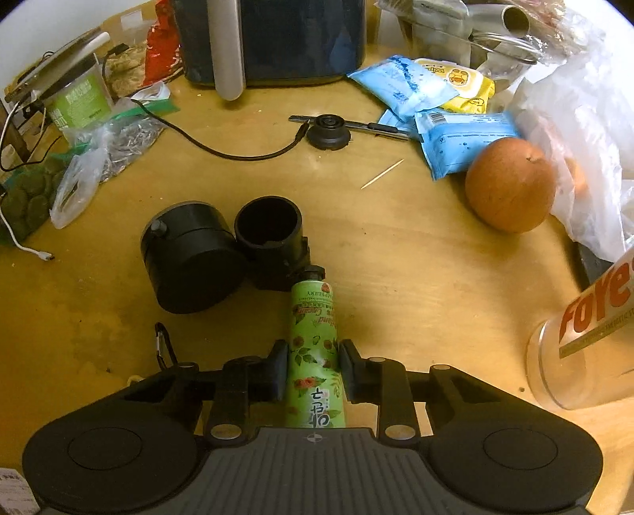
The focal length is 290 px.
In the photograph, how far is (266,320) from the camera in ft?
0.600

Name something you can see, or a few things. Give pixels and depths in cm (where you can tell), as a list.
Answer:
- green hand-cream tube (313,336): 13.2 cm
- clear jar (575,357)

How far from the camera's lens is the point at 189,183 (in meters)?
0.244

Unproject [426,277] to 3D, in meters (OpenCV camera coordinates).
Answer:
(0.078, 0.000, 0.195)

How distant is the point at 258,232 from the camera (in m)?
0.177

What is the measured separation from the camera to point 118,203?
23.7 cm

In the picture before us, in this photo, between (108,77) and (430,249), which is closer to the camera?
(430,249)

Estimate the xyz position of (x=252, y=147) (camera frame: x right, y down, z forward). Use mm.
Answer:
(-59, -125, 265)

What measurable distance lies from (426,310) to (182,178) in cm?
23.4

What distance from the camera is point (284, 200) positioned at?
0.545ft

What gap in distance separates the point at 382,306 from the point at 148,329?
158 millimetres

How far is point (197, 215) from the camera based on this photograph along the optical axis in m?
0.154

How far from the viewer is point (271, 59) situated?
0.284 metres

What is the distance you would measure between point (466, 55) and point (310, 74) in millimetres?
204

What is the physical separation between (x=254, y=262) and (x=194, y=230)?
0.126 ft

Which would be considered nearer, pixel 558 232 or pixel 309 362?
pixel 309 362

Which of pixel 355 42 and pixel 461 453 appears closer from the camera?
pixel 461 453

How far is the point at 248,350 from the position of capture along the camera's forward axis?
0.174 m
